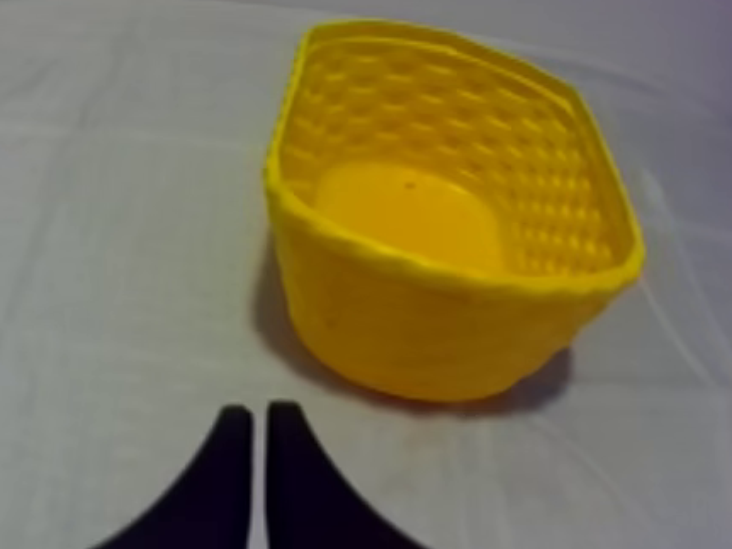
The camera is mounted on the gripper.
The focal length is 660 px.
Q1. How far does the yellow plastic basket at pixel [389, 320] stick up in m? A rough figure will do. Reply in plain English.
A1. The yellow plastic basket at pixel [389, 320] stands 0.10 m high.

